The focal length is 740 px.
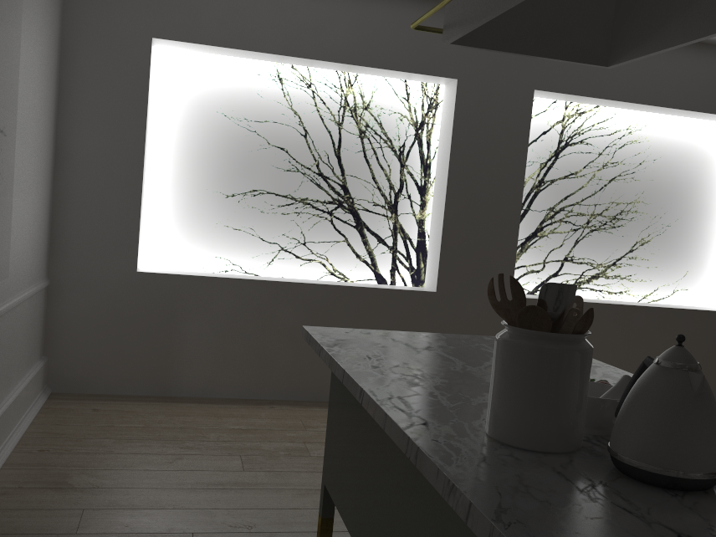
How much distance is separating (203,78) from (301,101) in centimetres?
60

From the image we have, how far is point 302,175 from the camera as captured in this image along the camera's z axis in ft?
15.2

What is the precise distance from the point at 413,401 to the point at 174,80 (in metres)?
3.38

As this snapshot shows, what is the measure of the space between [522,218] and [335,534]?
9.79ft

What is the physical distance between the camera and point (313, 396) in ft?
14.3

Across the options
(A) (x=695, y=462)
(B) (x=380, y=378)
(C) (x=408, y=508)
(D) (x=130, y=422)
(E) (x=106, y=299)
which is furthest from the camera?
(E) (x=106, y=299)

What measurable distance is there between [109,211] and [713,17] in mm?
3297

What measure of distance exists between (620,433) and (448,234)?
3.28 m

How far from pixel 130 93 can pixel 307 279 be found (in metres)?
1.45

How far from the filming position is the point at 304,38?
415 centimetres

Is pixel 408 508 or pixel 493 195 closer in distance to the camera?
pixel 408 508

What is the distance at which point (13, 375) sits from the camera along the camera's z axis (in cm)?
323

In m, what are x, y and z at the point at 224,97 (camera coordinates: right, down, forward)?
(-0.81, -1.03, 4.47)

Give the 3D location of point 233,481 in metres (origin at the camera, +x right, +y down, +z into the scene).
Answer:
(-0.50, 0.85, 2.95)

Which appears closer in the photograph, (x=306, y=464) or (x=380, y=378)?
(x=380, y=378)

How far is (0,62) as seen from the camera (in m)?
2.48

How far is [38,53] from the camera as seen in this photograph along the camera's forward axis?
3.29m

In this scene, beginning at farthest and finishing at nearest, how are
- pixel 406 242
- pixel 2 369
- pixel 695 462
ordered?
1. pixel 406 242
2. pixel 2 369
3. pixel 695 462

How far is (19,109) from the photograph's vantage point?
3.00m

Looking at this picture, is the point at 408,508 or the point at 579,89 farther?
the point at 579,89

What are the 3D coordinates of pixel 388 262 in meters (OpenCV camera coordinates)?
(0.20, -0.04, 4.80)

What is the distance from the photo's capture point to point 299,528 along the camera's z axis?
257 centimetres

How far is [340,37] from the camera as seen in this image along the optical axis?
4.20m
